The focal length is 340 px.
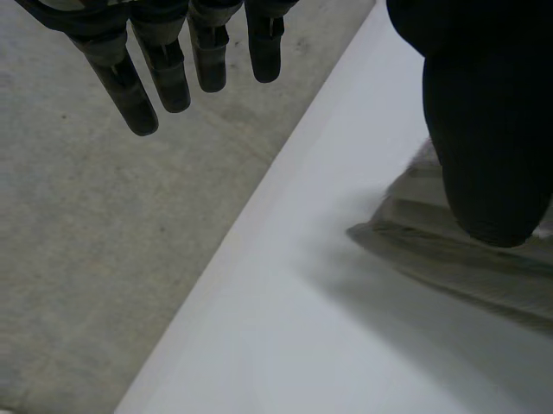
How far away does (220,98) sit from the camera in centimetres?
59.3

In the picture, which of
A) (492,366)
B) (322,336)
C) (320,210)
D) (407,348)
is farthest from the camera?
(320,210)

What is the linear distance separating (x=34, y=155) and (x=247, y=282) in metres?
0.402

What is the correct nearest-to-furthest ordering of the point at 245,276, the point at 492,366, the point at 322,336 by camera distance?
the point at 492,366 < the point at 322,336 < the point at 245,276

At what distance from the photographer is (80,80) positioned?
52.5 cm

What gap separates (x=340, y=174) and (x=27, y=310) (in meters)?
0.533

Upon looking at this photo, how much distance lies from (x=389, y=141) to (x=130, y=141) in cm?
43.3

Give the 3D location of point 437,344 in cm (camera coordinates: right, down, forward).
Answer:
(7.1, 6.0, 15.0)

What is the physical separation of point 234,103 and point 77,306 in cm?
43.2

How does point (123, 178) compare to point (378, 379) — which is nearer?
point (378, 379)

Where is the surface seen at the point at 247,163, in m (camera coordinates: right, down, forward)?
(-0.054, -0.085, 0.618)

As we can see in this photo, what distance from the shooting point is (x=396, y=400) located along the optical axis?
0.148m

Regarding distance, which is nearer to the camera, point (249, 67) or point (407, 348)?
point (407, 348)

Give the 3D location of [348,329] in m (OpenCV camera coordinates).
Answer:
(0.042, 0.070, 0.199)

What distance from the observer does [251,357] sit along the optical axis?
0.269 meters

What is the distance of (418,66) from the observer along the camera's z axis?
31.8cm

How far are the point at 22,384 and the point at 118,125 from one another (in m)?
0.442

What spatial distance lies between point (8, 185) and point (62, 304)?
0.660 feet

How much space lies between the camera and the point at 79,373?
22.05 inches

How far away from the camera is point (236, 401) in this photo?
0.249 meters

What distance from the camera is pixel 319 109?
561mm

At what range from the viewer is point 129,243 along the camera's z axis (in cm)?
56.7
